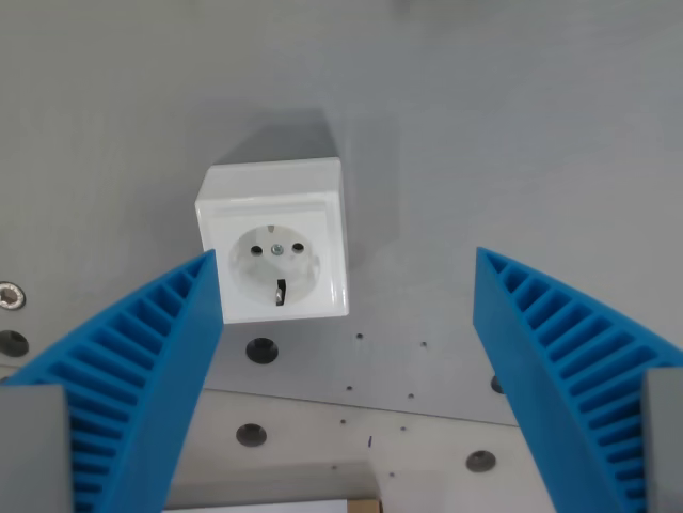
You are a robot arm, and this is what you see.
Prompt: How much more remote from the camera is the surface at <375, 466> than the surface at <638, 75>?
Response: about 0.103 m

Prompt: I'd like the distance from the camera to the surface at <397, 402>.
Response: about 0.376 m

Prompt: Quick one: depth of the surface at <513, 183>?
Response: about 0.316 m

Prompt: Give the depth of the surface at <632, 16> relative to the camera.
Response: about 0.282 m

Prompt: How far off is the surface at <232, 50> from whoever took this picture?
Response: about 0.286 m

